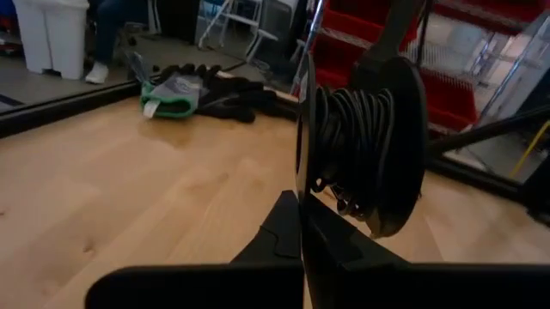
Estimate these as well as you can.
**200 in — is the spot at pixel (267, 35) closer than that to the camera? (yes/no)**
Yes.

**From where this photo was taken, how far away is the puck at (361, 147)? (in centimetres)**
9.8 cm.

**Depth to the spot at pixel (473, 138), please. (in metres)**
0.504 m.

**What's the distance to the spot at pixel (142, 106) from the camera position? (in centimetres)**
39.2 cm.

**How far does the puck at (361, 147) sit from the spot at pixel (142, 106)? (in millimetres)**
374 mm.

